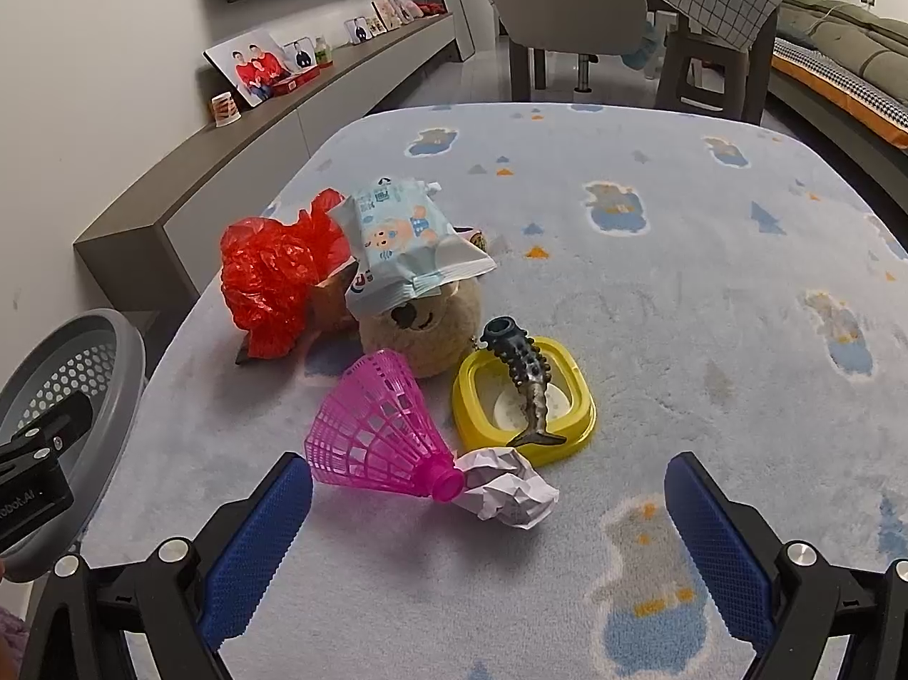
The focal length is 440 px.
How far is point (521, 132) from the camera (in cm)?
47.2
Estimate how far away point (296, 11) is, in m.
1.178
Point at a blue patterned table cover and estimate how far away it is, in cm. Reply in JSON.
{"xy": [737, 302], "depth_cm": 27.1}
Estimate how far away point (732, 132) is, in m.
0.489
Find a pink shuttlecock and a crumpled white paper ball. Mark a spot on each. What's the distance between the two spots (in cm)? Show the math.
Pink shuttlecock: at (380, 431), depth ~ 17.2 cm
Crumpled white paper ball: at (506, 493), depth ~ 16.3 cm
Offset across the image ~ 5.5 cm
Depth offset = 17.2 - 16.3 = 0.9 cm
Total distance = sqrt(offset across the image**2 + depth offset**2) = sqrt(5.5**2 + 0.9**2) = 5.6 cm
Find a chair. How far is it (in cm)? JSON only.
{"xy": [573, 17], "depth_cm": 74.4}
